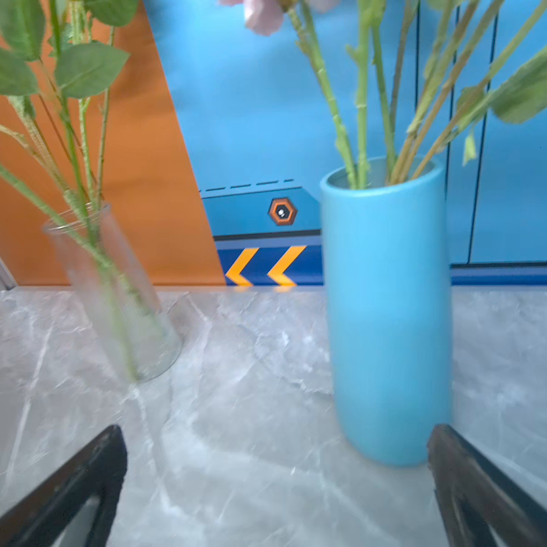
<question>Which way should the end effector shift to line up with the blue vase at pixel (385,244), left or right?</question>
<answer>right</answer>
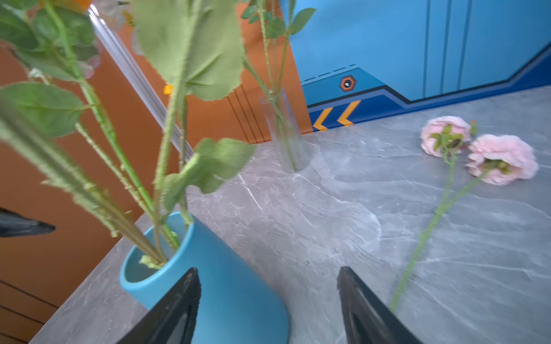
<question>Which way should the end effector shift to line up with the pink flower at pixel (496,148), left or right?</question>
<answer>right</answer>
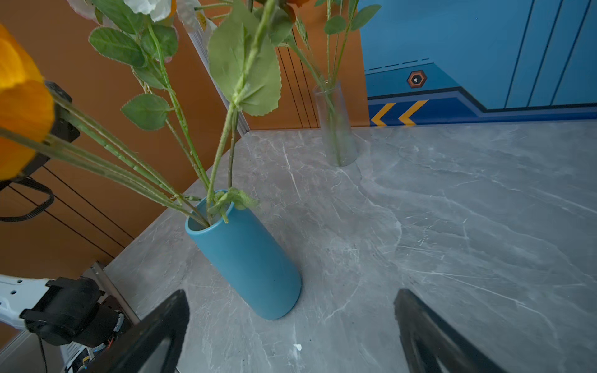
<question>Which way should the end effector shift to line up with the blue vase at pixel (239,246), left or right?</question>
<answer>left</answer>
